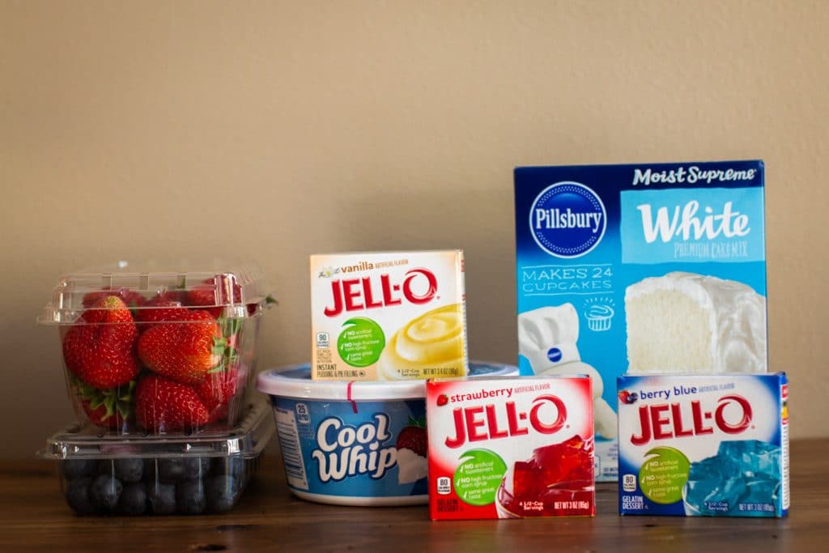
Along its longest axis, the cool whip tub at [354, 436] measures 5.1 inches.
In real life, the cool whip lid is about 5.4 inches long.
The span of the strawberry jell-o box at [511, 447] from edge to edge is 3.3 inches.
